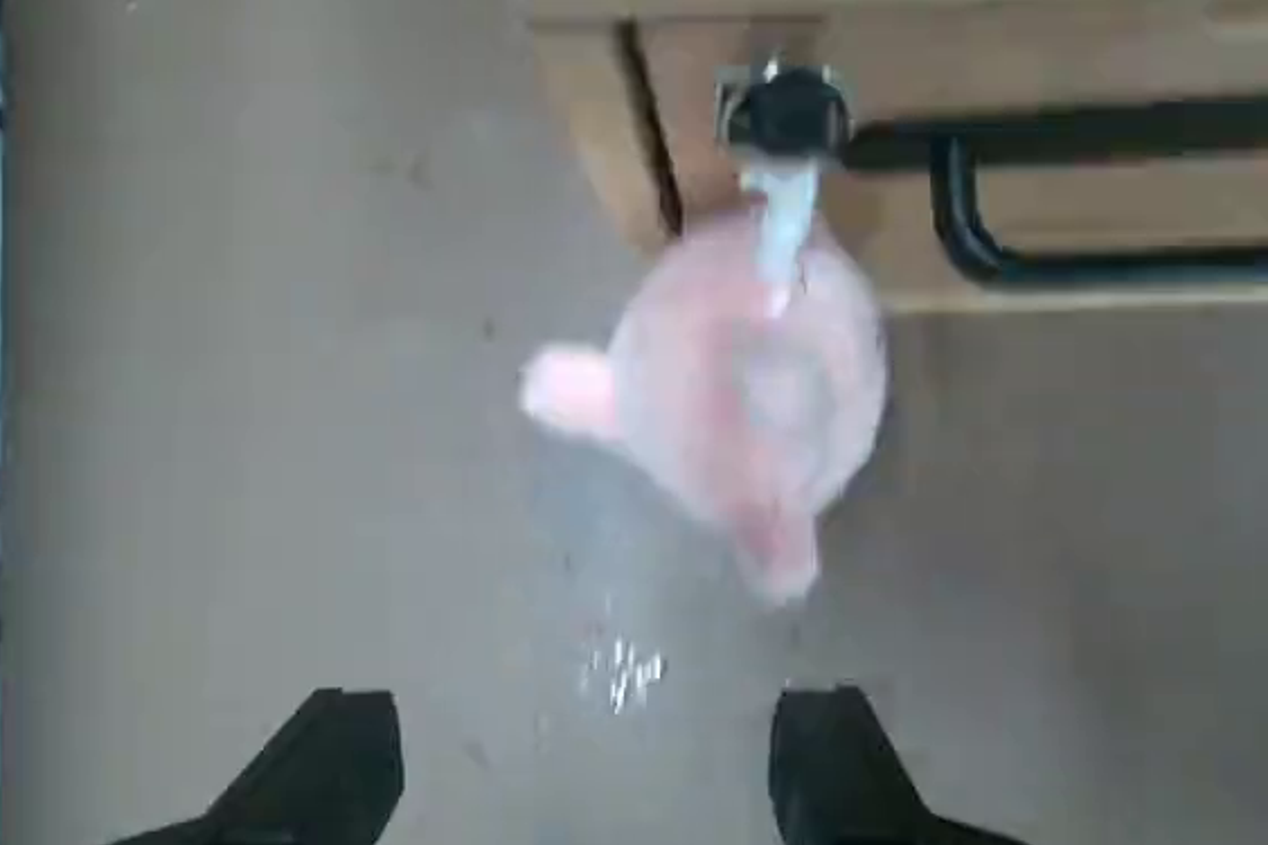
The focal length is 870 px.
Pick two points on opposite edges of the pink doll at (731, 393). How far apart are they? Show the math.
True size ~ 7.1 cm
Edge pixels: (660, 487), (841, 251)
Size in the image = sqrt((841 - 660)**2 + (487 - 251)**2) = 297 px
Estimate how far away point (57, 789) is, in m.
0.467
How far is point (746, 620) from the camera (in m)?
0.436
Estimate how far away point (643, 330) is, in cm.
21.1
